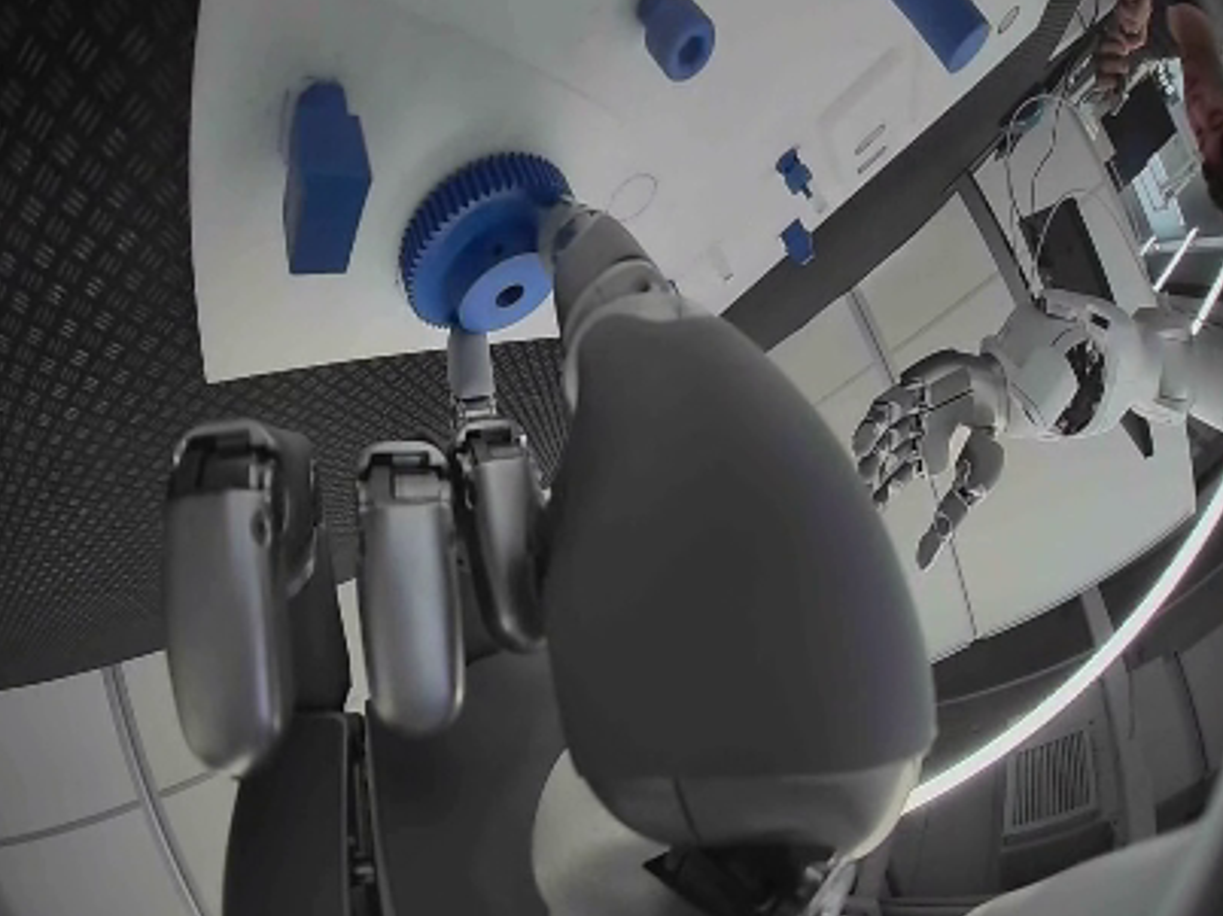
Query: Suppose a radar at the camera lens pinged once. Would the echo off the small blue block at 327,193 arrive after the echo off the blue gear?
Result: No
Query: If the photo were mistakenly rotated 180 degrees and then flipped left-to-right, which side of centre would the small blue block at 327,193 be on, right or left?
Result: Left
